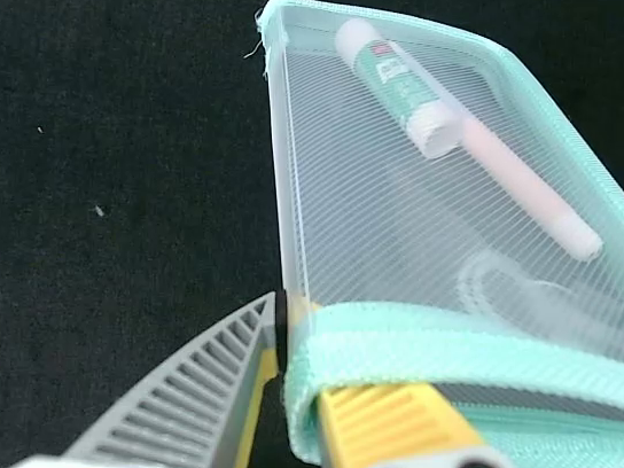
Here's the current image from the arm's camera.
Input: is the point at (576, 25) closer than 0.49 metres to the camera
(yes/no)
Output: Yes
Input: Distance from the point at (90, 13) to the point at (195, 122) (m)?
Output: 0.069 metres
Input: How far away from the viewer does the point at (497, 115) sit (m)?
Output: 0.232 metres
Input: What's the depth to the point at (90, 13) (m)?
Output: 0.244 metres
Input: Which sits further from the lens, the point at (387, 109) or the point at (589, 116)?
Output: The point at (589, 116)
